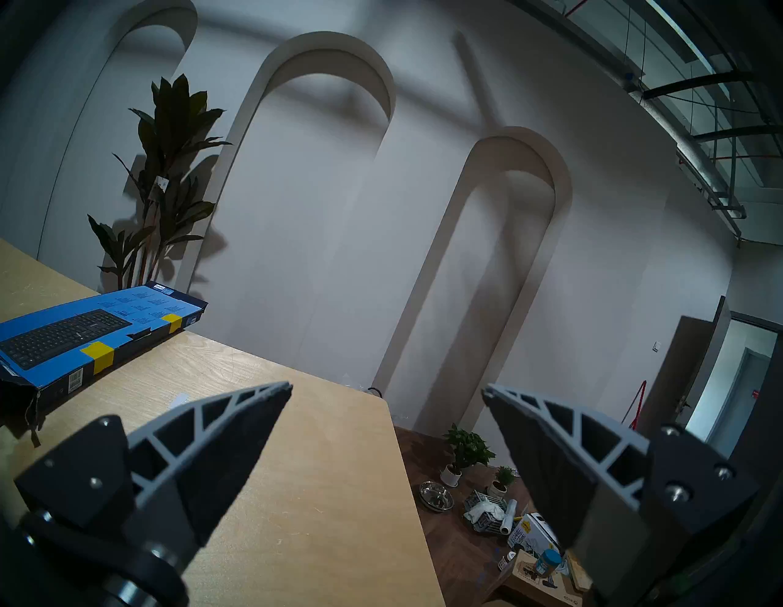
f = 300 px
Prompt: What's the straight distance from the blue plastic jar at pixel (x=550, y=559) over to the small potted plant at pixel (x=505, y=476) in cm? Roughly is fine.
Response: Looks like 78 centimetres.

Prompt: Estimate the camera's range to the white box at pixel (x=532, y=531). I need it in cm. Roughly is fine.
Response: 135 centimetres, roughly.

